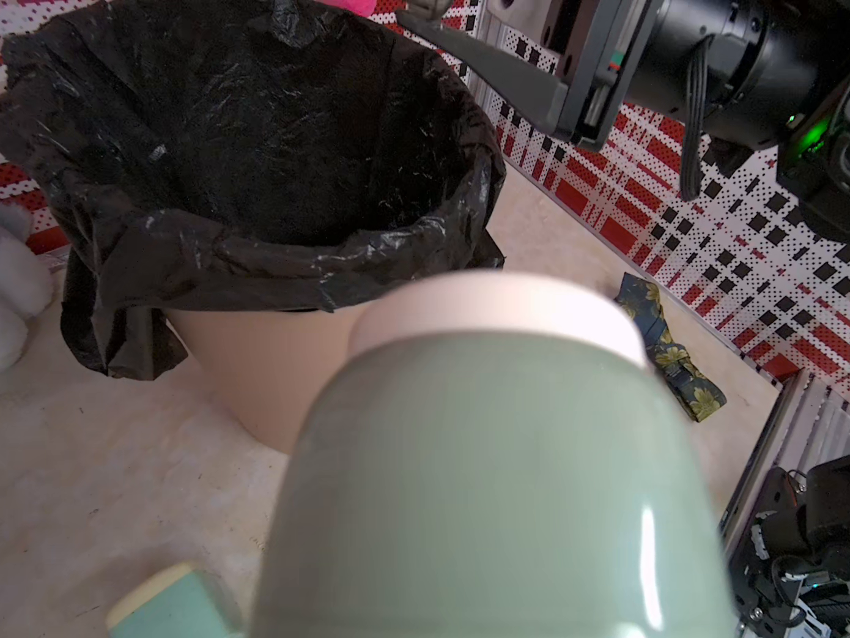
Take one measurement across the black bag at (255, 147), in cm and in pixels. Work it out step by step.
Real size ≈ 22.8 cm
Opposite edges: (53, 213), (461, 81)
Apparent size = √((461 − 53)² + (213 − 81)²) = 429 px
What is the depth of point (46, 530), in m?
0.336
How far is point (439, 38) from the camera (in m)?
0.181
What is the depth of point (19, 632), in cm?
30.4
